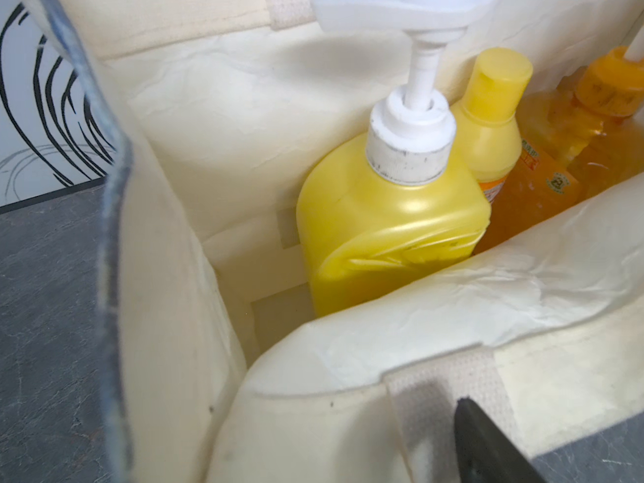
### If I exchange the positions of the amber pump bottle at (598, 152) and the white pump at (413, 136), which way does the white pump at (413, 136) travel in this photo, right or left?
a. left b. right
b. right

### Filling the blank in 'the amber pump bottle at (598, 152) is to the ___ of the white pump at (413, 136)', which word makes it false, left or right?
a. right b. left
b. left

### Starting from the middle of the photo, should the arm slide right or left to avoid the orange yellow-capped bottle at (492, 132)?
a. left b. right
a. left

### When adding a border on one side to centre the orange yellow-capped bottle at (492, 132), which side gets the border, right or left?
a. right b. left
a. right

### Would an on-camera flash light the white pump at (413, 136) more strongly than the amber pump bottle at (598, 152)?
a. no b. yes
b. yes

